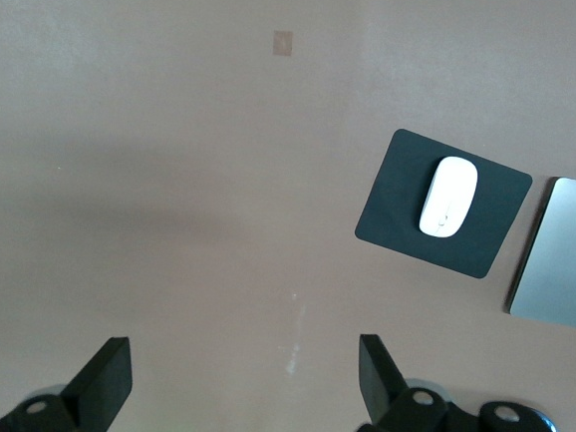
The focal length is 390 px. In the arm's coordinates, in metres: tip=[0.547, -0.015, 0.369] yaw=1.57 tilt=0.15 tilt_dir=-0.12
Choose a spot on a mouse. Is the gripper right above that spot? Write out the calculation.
Mouse: pixel (446, 197)
Where the gripper would land: (268, 178)
Gap right in the image ≈ 0.239 m
Gap up in the image ≈ -0.025 m
Image right, in the arm's axes = (cos(yaw), sin(yaw)) = (cos(1.57), sin(1.57)) = (0.001, 1.000)
Image up, in the arm's axes = (-sin(yaw), cos(yaw)) = (-1.000, 0.001)
Move = gap right · image right + gap up · image up = 0.239 · (0.001, 1.000) + (-0.025) · (-1.000, 0.001) = (0.025, 0.239) m
Goal = tip + move = (0.547, -0.015) + (0.025, 0.239) = (0.572, 0.224) m
Length of the move = √(0.025² + 0.239²) = 0.240 m
Lined up (within 0.02 m)? 0.240 ≥ 0.02, so no
